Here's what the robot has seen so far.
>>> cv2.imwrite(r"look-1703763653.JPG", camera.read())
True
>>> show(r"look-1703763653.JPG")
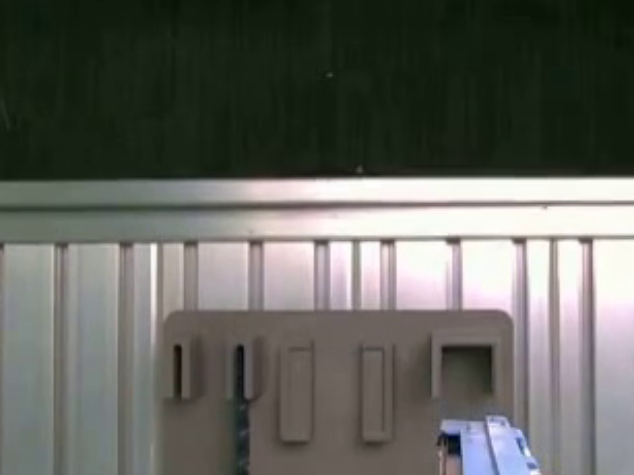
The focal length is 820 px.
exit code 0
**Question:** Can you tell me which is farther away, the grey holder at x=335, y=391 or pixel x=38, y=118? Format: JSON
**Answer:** {"estimate": "pixel x=38, y=118"}

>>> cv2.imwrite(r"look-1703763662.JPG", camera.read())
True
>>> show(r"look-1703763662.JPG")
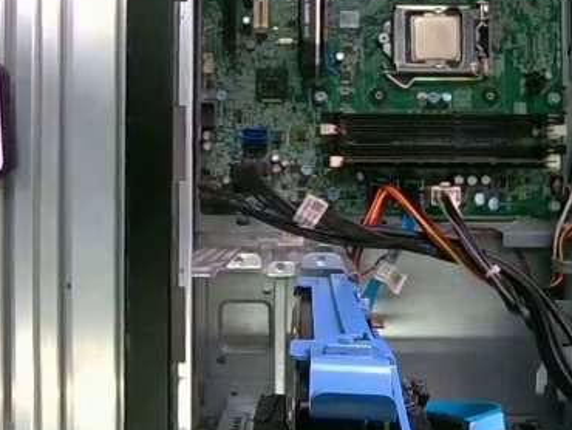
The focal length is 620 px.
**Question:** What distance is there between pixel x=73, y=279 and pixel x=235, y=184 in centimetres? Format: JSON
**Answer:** {"estimate_cm": 13.7}

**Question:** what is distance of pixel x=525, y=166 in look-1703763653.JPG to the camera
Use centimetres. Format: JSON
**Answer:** {"estimate_cm": 127.9}

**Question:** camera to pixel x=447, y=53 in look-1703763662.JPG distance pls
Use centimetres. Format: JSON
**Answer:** {"estimate_cm": 39.8}

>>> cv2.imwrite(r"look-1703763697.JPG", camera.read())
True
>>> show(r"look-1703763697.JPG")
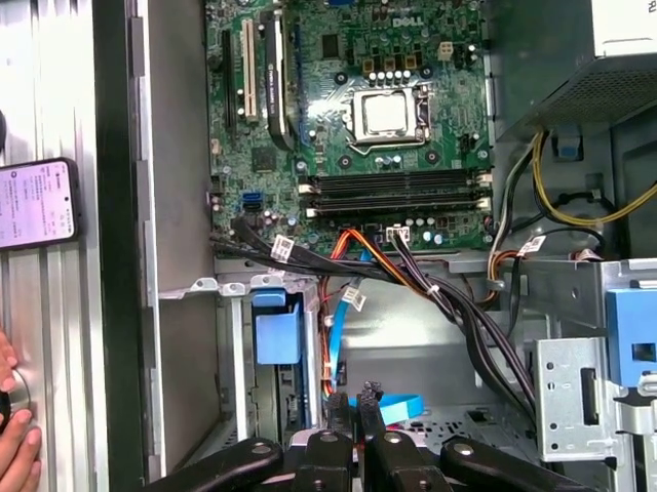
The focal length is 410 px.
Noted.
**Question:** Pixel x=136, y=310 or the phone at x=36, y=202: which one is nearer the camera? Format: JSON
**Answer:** {"estimate": "pixel x=136, y=310"}

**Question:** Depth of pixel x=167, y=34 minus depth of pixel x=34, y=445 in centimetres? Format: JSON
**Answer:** {"estimate_cm": -10.0}

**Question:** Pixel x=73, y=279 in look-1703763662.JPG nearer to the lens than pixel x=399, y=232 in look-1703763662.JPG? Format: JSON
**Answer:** {"estimate": false}

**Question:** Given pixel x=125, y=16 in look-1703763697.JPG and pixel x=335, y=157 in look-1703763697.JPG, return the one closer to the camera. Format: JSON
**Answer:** {"estimate": "pixel x=125, y=16 in look-1703763697.JPG"}

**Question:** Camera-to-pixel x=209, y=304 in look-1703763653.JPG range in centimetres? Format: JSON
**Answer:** {"estimate_cm": 50.6}

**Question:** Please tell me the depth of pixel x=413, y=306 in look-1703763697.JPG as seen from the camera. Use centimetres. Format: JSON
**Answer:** {"estimate_cm": 36.8}

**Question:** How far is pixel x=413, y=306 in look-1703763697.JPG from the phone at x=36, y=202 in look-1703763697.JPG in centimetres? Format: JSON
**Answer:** {"estimate_cm": 36.6}

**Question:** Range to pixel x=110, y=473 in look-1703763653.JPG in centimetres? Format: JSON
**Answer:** {"estimate_cm": 50.6}

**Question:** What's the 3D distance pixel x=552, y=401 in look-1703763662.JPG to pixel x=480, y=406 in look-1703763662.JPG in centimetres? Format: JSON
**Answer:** {"estimate_cm": 19.6}

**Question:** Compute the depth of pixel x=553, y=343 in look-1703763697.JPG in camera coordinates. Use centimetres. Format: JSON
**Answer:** {"estimate_cm": 20.1}

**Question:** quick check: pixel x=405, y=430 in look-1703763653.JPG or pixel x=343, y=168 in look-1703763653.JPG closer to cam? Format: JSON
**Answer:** {"estimate": "pixel x=405, y=430 in look-1703763653.JPG"}

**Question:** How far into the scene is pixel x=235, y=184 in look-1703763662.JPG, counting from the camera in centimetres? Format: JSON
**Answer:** {"estimate_cm": 39.3}

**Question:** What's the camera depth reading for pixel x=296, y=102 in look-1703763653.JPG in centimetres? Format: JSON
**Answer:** {"estimate_cm": 134.4}

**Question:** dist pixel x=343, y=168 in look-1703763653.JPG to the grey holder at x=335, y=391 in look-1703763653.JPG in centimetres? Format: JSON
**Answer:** {"estimate_cm": 86.5}

